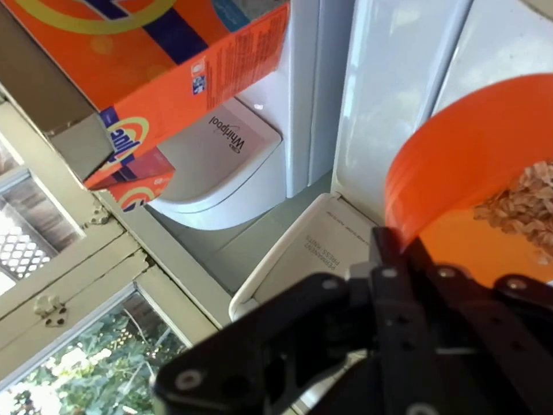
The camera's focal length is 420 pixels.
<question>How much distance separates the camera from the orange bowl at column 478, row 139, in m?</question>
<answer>0.130 m.</answer>
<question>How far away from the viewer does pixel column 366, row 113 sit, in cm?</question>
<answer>37.8 cm.</answer>
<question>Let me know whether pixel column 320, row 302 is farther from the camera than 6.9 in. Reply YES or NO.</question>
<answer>NO.</answer>
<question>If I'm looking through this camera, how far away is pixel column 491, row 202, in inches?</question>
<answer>7.1 in.</answer>
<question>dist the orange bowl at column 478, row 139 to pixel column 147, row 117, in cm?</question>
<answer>28.4 cm.</answer>
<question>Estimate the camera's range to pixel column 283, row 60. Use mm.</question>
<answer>427 mm.</answer>
